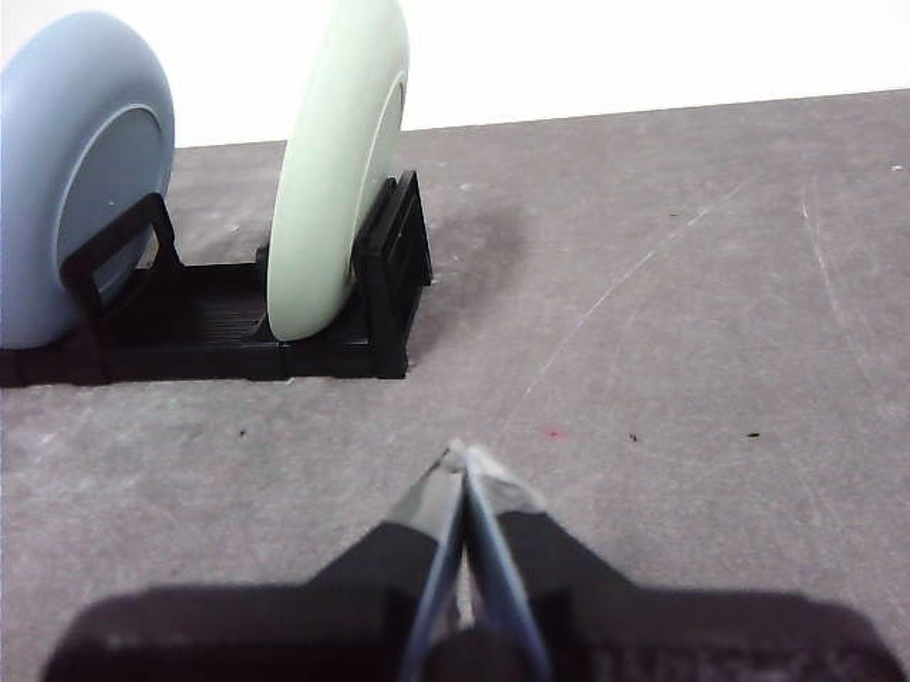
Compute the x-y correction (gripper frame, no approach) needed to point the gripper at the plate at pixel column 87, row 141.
Left: 18.9 cm / up: 4.8 cm
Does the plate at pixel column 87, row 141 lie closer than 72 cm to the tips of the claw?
Yes
